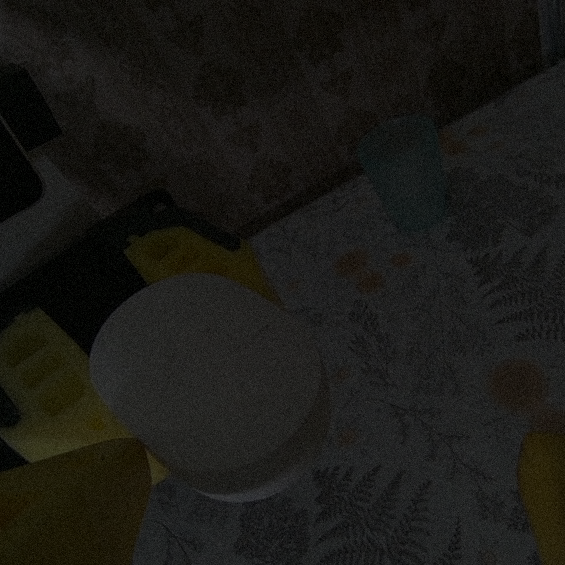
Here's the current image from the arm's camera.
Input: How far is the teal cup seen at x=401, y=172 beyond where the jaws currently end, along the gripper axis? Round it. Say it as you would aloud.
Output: fourteen inches
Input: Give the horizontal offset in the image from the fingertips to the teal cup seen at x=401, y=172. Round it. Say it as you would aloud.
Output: three inches to the right
